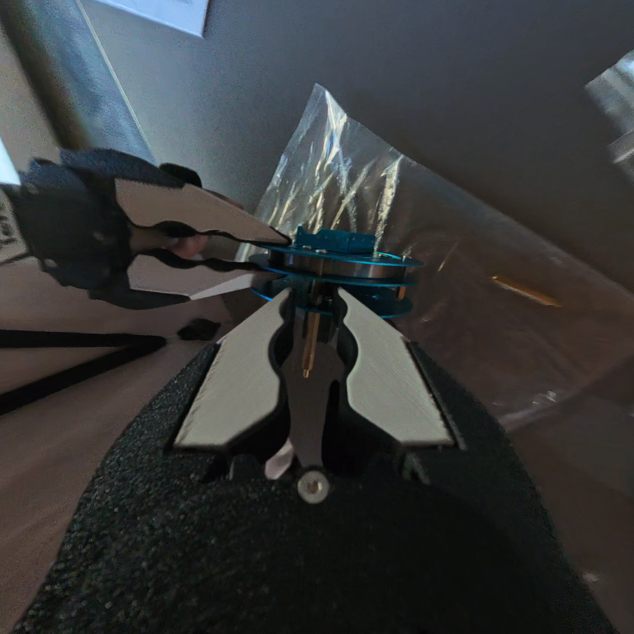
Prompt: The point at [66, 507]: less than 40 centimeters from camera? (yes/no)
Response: yes

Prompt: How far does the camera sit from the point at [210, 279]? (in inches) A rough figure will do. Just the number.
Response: 6

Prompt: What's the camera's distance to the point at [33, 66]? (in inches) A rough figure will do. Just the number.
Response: 62

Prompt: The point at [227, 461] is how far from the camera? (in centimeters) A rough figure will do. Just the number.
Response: 6

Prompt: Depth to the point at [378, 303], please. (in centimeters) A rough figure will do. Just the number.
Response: 16

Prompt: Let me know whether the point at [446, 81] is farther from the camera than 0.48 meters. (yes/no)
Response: no

